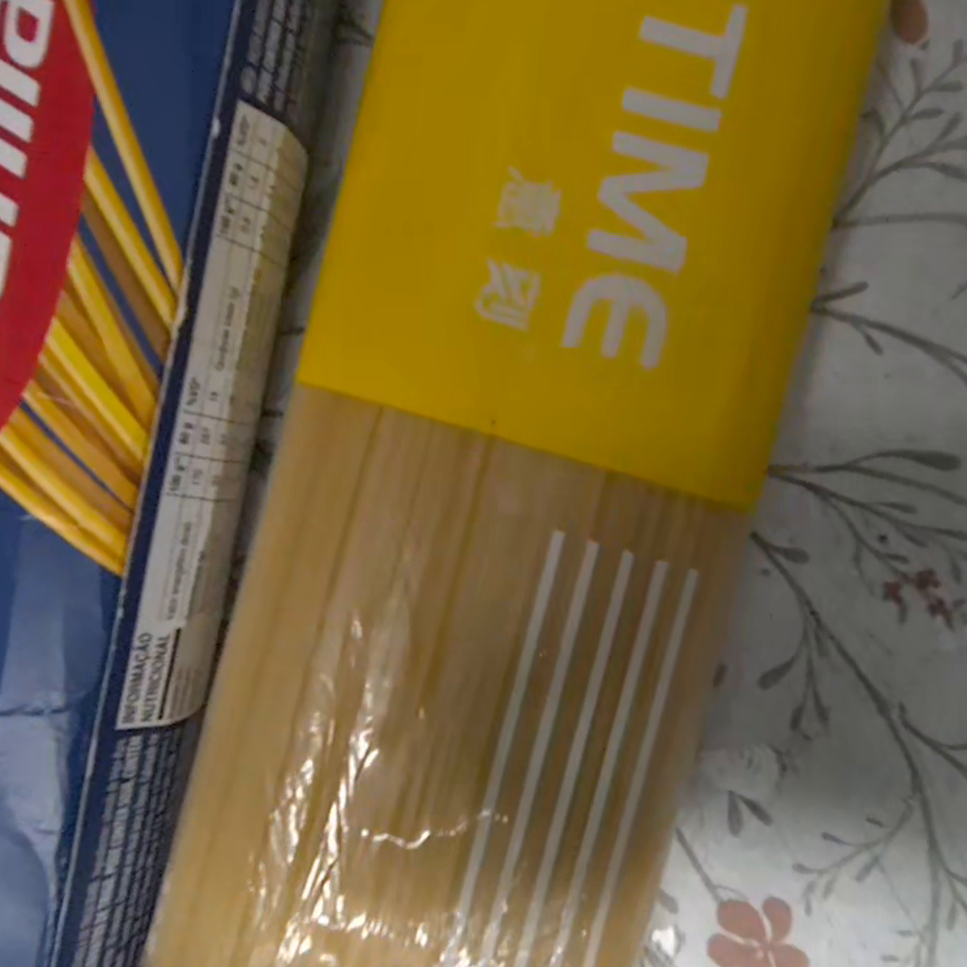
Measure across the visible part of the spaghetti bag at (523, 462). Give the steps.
Real size ≈ 7.6 cm
Endpoints: (291, 405), (745, 518)
Apparent size = √((745 - 291)² + (518 - 405)²) = 468 px
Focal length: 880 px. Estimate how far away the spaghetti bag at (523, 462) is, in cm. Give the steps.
Depth = focal length × real size / apparent size = 880 × 7.6 / 468 = 14.3 cm
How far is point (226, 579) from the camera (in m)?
0.160
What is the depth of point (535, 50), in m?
0.136
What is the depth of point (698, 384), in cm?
13.6
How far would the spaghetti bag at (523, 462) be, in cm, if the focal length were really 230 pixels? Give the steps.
Depth = focal length × real size / apparent size = 230 × 7.6 / 468 = 3.7 cm
